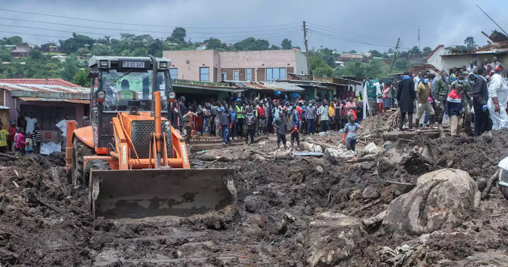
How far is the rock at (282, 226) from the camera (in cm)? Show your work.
Edge pixels: (282, 219), (282, 234)
Real size ≈ 25.8 cm
Size in pixels = 234 - 219 = 15 px
Focal length ≈ 590 px
Depth = focal length * real size / size in pixels = 590 * 25.8 / 15 = 1014.8 cm
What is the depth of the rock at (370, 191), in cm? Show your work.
Edge pixels: (361, 193), (379, 193)
Real size ≈ 33.7 cm
Size in pixels = 379 - 361 = 18 px
Depth = focal length * real size / size in pixels = 590 * 33.7 / 18 = 1104.6 cm
